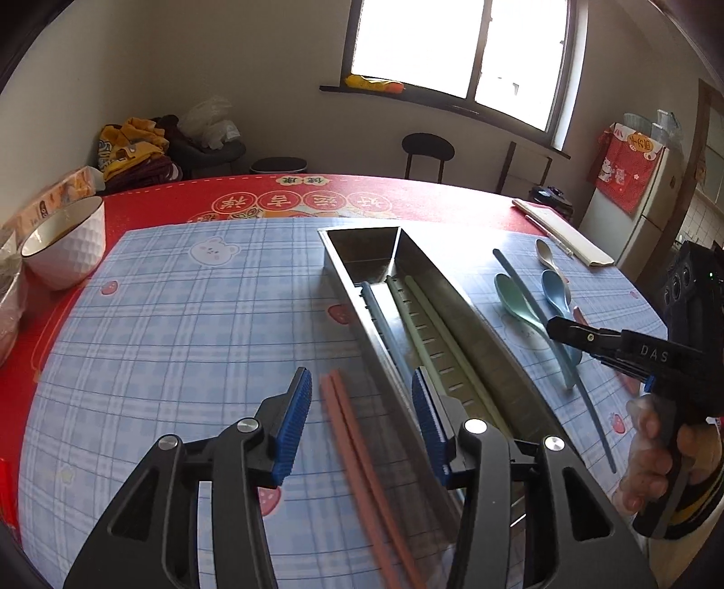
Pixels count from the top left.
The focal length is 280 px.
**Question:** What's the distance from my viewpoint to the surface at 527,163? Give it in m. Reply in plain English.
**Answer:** Close to 1.286 meters.

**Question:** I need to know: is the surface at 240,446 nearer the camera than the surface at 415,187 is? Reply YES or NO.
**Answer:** YES

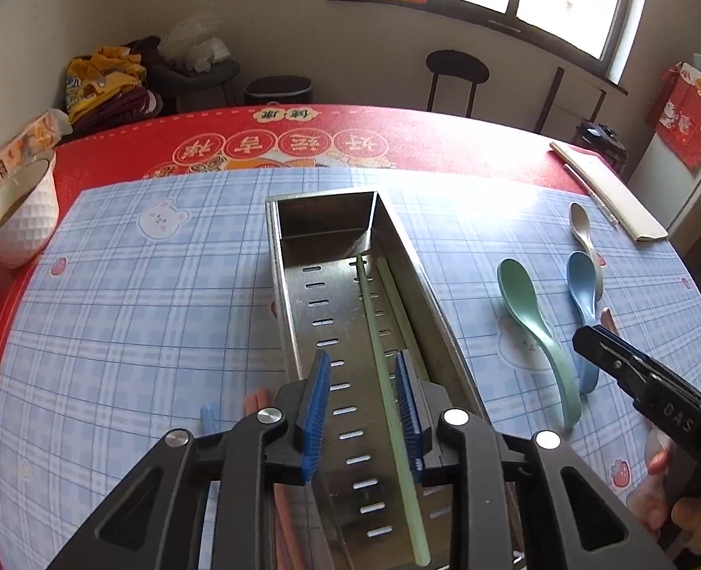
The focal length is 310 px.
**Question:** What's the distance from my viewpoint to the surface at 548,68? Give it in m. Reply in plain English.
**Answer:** Close to 0.912 meters.

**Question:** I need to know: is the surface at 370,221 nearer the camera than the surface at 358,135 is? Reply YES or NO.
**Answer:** YES

